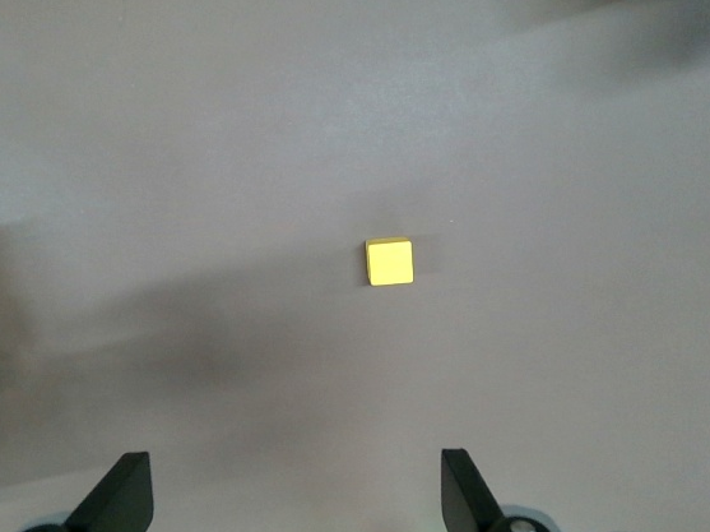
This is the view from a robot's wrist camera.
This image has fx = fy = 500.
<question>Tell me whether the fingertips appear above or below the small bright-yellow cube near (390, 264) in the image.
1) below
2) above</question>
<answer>1</answer>
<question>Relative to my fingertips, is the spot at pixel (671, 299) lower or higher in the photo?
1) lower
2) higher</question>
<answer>2</answer>
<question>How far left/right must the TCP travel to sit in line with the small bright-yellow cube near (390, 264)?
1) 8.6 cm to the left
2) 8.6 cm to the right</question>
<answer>2</answer>
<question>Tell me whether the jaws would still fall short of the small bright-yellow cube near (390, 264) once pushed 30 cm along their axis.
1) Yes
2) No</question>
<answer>1</answer>
